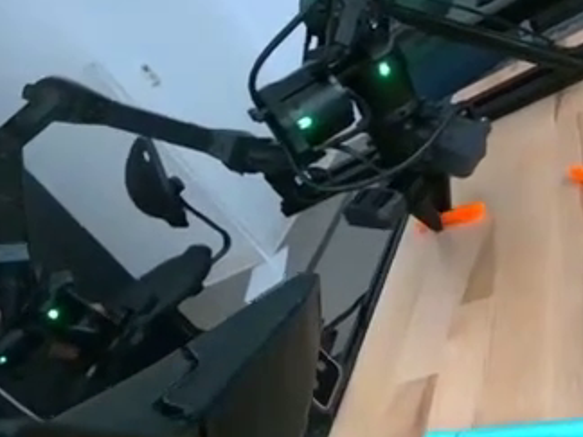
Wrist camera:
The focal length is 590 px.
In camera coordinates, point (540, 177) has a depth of 55.7 centimeters.
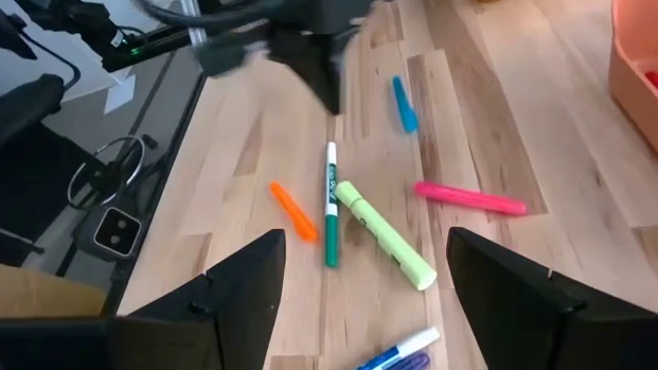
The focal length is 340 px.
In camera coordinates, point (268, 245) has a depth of 9.2 centimeters.
